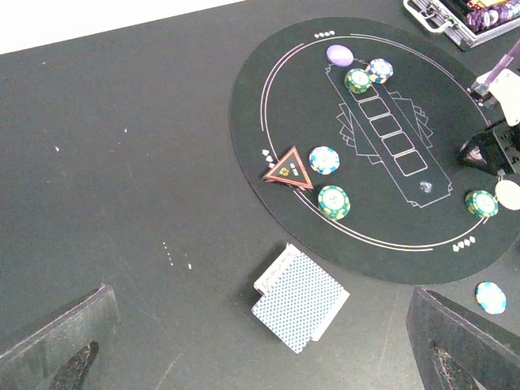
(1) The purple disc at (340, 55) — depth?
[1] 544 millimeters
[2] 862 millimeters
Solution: 1
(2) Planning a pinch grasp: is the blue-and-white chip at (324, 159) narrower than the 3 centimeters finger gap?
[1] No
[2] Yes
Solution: 1
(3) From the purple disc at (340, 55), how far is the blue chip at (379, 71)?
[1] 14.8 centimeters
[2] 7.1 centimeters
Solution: 2
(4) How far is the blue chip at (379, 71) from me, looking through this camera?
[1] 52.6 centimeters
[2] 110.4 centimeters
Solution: 1
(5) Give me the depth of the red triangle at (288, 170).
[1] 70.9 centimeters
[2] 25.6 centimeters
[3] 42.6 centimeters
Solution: 3
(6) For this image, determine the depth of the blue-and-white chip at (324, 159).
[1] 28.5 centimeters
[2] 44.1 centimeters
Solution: 2
